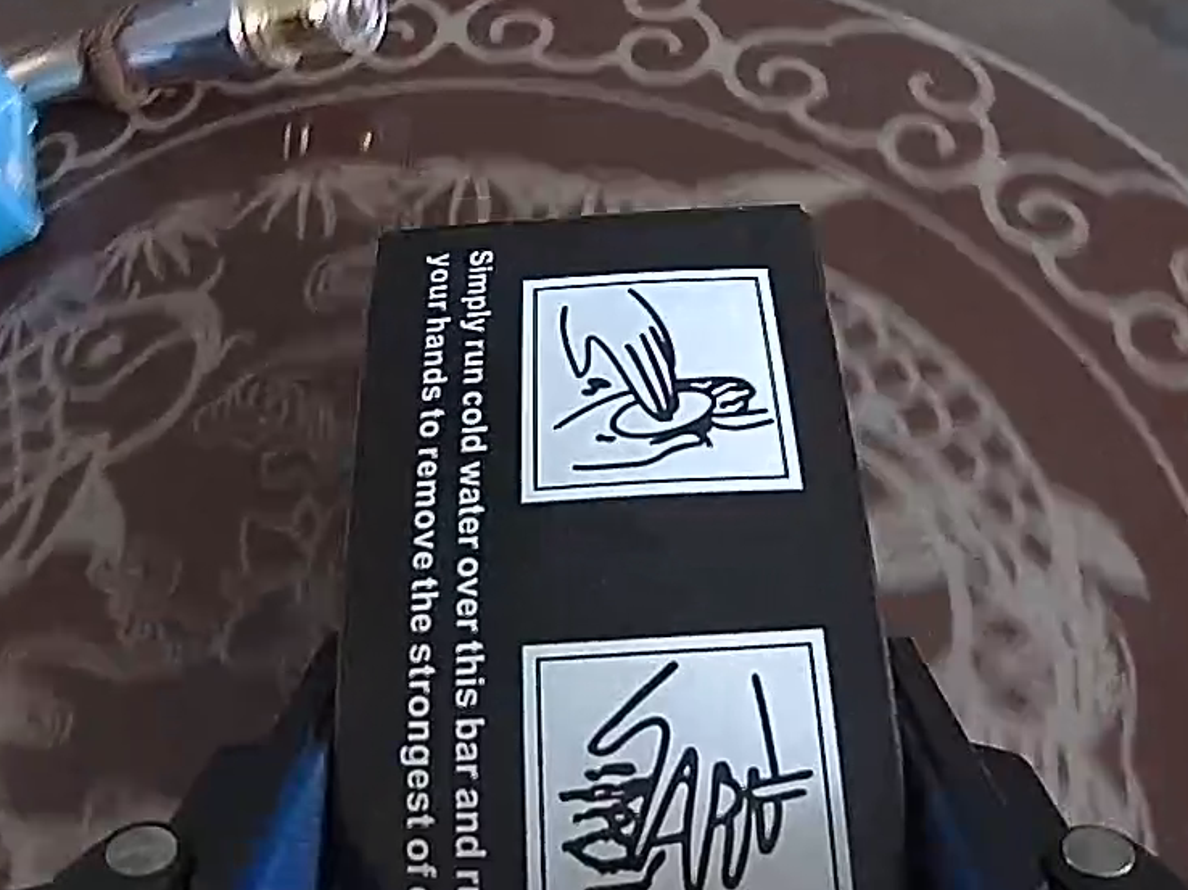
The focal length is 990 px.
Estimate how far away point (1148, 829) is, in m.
0.110
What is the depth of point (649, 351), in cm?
10.9
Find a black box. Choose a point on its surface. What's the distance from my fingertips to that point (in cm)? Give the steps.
Where the fingertips would meet: pixel (616, 677), depth ≈ 12.9 cm
Black box: pixel (620, 636), depth ≈ 9.3 cm
Forward = object depth - fingertip depth = 9.3 - 12.9 = -3.6 cm
Right of the fingertips ≈ 0.0 cm
Down from the fingertips ≈ -1.4 cm
Distance = sqrt(forward^2 + right^2 + down^2) = sqrt((-3.6)^2 + 0.0^2 + (-1.4)^2) = 3.9 cm
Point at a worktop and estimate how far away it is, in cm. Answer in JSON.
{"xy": [1159, 330], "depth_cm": 15.0}
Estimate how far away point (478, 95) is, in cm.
18.7
